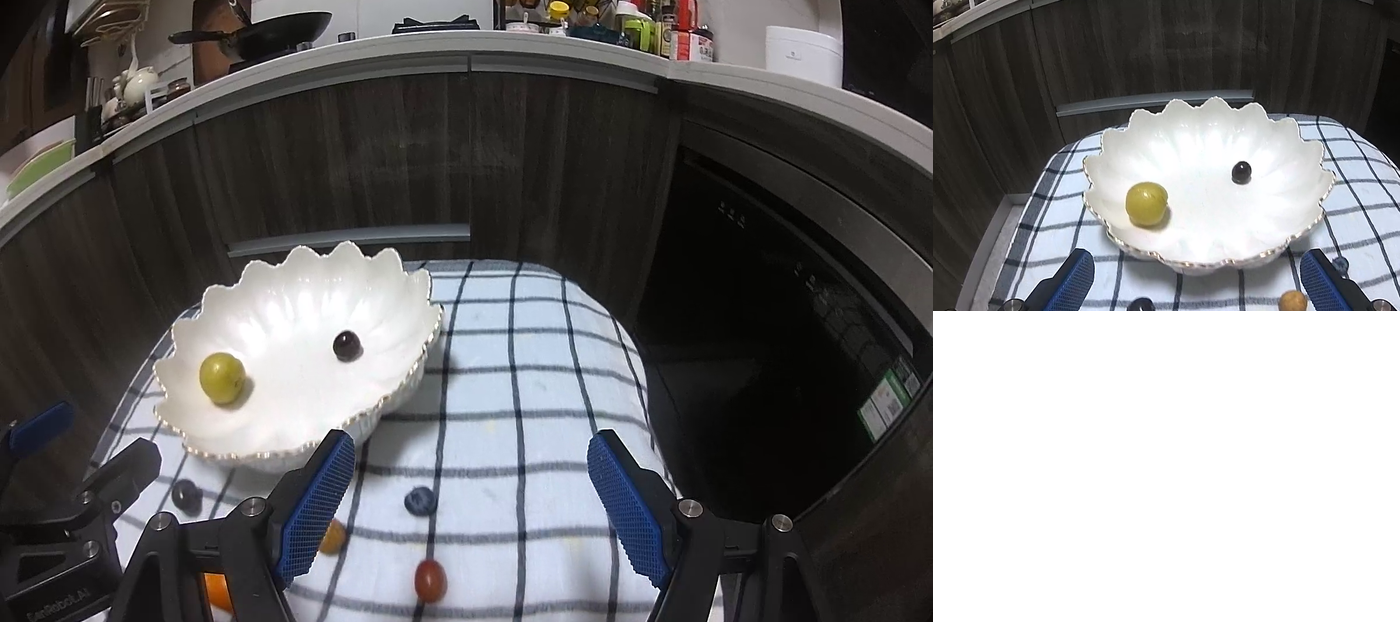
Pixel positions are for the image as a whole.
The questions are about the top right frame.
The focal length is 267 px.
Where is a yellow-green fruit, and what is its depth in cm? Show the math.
Pixel: (1146, 203)
Edges: (1147, 181), (1147, 229)
Size in pixels = 229 - 181 = 48 px
True size ~ 5.1 cm
Depth = focal length * true size / size in pixels = 267 * 5.1 / 48 = 28.4 cm
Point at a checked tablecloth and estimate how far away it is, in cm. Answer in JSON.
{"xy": [1365, 186], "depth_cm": 33.6}
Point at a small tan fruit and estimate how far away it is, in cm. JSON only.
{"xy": [1292, 305], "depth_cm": 20.5}
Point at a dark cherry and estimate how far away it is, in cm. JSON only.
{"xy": [1241, 171], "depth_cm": 33.6}
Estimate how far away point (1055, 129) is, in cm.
74.8
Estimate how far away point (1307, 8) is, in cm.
54.8
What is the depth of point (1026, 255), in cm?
26.0
